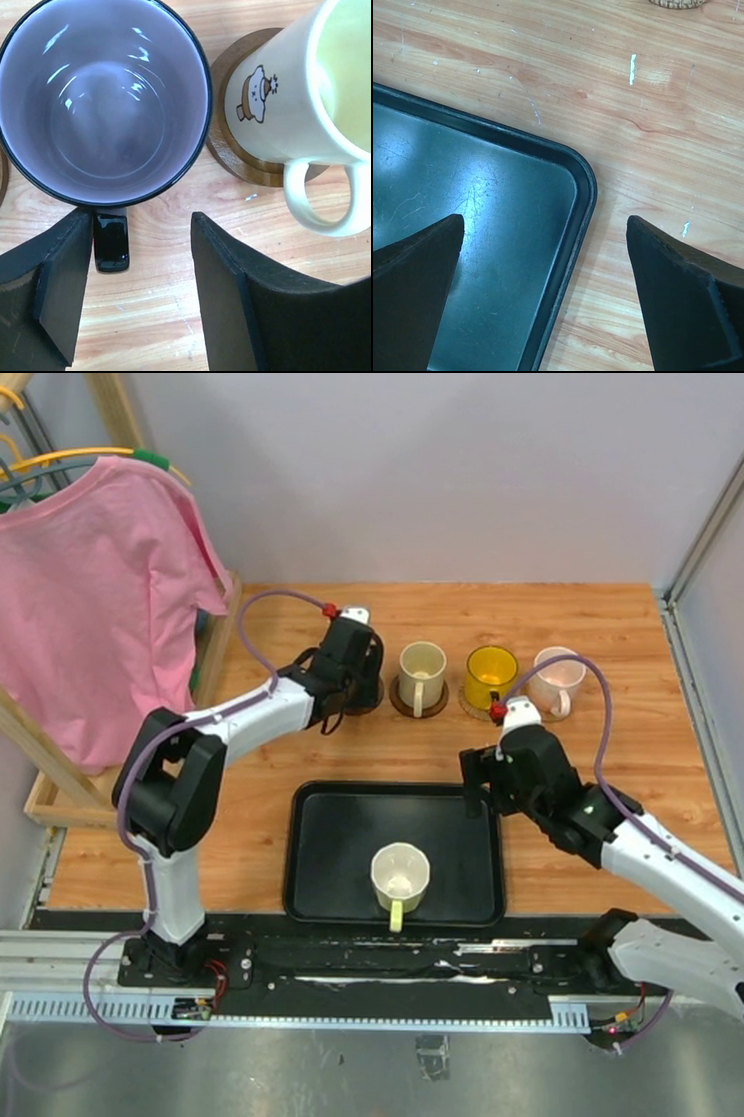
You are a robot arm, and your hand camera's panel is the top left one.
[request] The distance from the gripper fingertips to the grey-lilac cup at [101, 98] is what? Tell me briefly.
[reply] Close to 7.4 centimetres.
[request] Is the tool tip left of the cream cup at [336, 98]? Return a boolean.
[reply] true
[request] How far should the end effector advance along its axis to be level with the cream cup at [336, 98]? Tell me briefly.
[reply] Still 9.2 centimetres.
